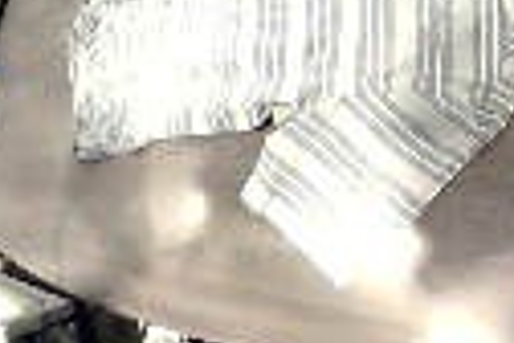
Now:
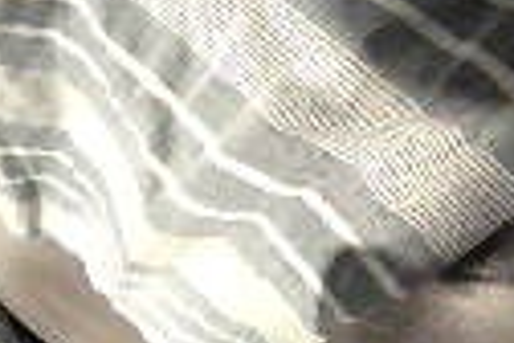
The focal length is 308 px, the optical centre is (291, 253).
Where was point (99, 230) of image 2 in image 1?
[307, 211]
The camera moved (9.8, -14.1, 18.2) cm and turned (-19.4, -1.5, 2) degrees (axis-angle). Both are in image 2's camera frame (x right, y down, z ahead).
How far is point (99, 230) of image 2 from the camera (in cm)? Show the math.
In image 1: (307, 211)
Lens distortion: too large to triangulate
Depth ≈ 11.0 cm
